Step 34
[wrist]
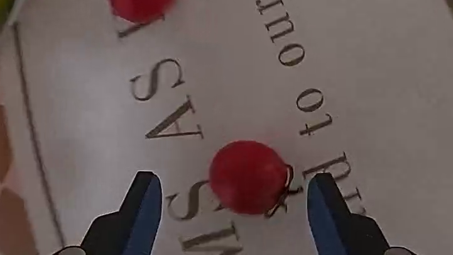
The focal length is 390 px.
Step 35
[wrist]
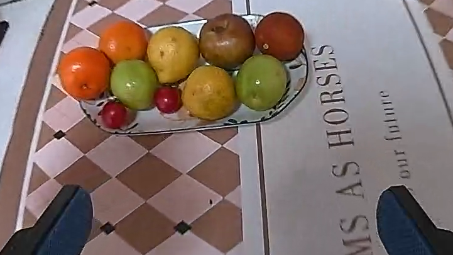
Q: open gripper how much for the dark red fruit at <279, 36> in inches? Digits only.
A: 2.2
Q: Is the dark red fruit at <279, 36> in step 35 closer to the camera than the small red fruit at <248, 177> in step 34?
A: No.
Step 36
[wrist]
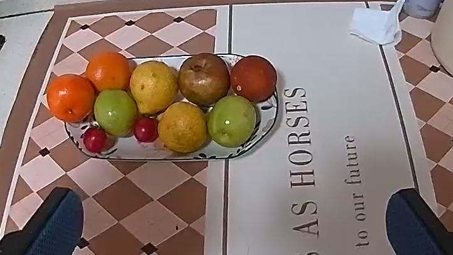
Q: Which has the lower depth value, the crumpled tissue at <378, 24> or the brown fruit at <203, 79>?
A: brown fruit
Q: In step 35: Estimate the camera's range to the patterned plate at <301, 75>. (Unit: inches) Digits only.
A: 17.0
